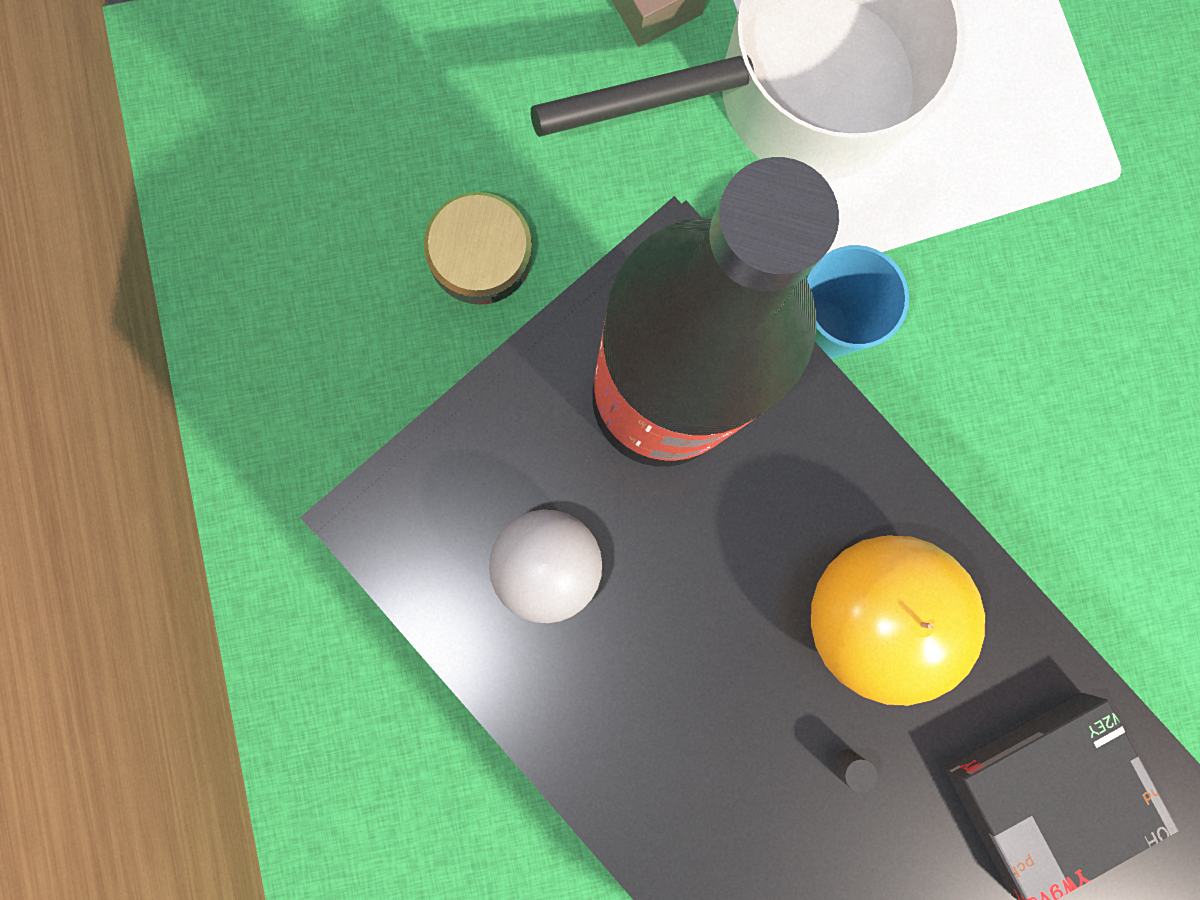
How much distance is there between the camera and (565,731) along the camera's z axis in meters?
0.53

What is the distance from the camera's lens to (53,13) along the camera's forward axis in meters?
0.74

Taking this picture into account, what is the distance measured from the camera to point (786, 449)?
0.55m

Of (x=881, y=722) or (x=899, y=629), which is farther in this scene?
(x=881, y=722)

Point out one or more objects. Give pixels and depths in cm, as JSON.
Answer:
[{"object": "cup", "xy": [857, 299], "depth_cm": 80.5}, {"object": "can", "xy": [478, 248], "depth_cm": 80.1}]

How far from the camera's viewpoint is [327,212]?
2.741ft

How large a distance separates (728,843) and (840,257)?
42.3cm

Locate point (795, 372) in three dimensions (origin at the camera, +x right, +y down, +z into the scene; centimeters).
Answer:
(6.9, -2.7, 35.8)

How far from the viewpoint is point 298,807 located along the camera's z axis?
78.8 centimetres

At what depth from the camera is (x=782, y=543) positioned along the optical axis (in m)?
0.55

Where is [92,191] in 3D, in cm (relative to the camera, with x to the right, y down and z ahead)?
(-36.8, -18.8, 73.9)

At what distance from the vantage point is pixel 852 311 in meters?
0.82

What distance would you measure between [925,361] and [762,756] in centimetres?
42.7

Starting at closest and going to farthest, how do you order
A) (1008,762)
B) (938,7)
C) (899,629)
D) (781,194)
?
(781,194) < (899,629) < (1008,762) < (938,7)

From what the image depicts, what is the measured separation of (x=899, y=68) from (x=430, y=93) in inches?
15.58

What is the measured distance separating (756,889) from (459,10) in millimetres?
711

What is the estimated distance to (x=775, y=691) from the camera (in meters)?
0.54

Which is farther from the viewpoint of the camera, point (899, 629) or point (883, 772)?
point (883, 772)
